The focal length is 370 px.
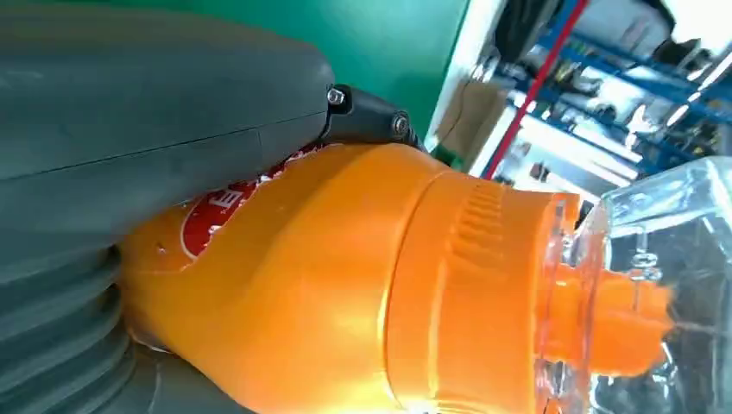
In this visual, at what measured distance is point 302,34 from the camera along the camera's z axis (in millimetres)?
414
